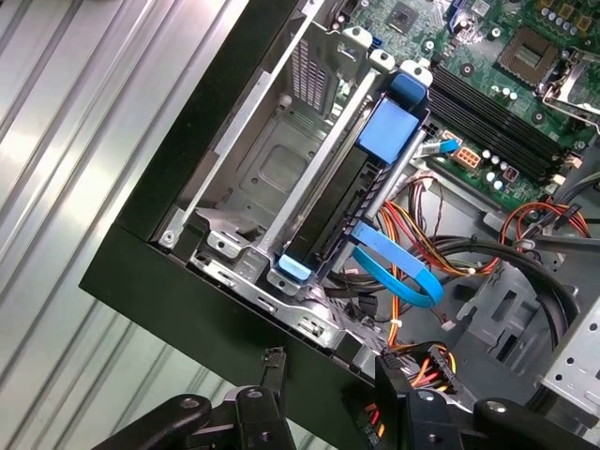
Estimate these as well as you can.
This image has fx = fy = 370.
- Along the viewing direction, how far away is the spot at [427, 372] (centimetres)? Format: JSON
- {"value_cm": 17.7}
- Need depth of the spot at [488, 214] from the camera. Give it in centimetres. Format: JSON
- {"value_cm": 33.3}
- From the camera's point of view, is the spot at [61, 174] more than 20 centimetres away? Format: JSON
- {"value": true}
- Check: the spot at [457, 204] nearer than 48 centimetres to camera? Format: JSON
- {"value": true}
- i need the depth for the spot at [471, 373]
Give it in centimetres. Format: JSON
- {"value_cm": 29.4}
